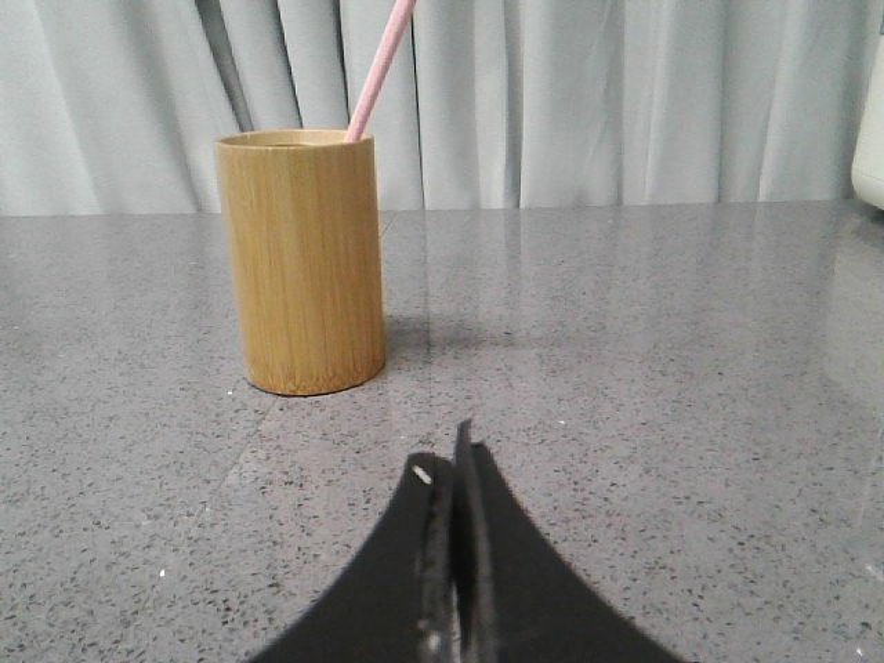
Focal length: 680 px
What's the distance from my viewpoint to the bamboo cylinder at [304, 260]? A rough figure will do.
34 cm
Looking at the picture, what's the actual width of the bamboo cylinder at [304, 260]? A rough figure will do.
8 cm
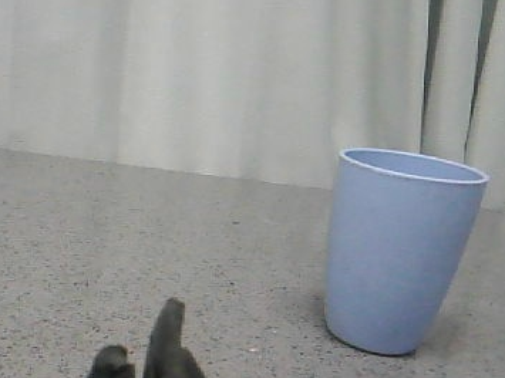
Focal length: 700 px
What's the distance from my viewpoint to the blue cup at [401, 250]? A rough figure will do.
36 cm
